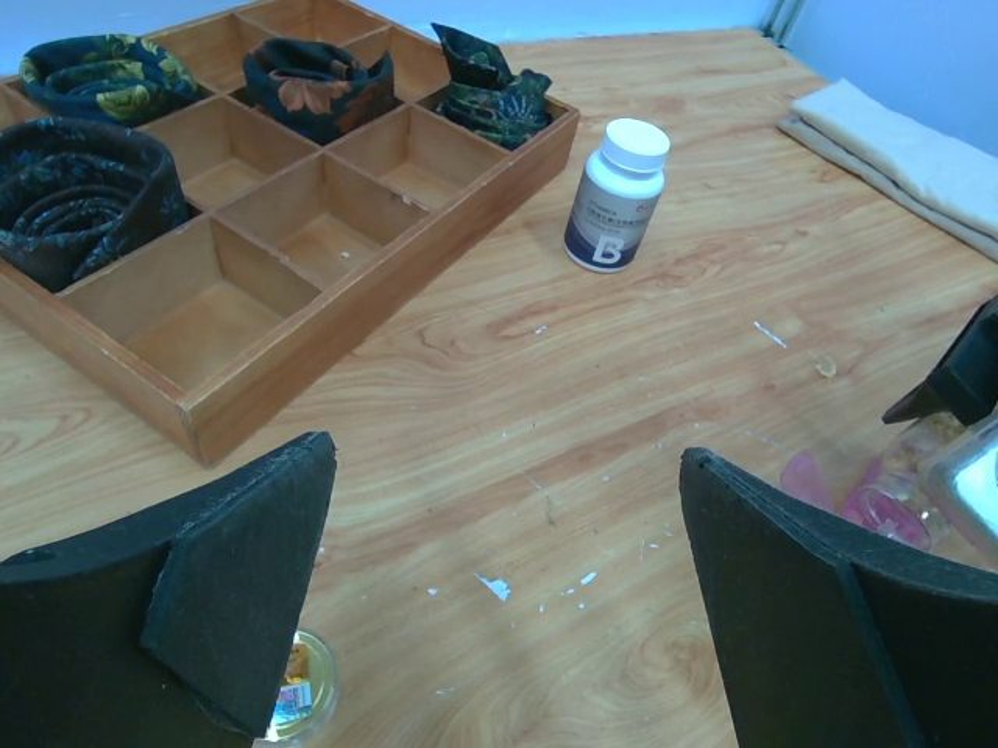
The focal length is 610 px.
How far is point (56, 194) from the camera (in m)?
0.306
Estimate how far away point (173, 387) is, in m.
0.245
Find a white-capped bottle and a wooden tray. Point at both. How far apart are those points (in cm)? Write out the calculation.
White-capped bottle: at (618, 195), depth ≈ 36.2 cm
Wooden tray: at (360, 335), depth ≈ 33.3 cm
Difference in the image plane ≈ 16.9 cm
Depth difference = 36.2 - 33.3 = 2.9 cm
Straight-line distance = sqrt(difference in the image plane^2 + depth difference^2) = sqrt(16.9^2 + 2.9^2) = 17.1 cm
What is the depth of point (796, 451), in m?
0.342
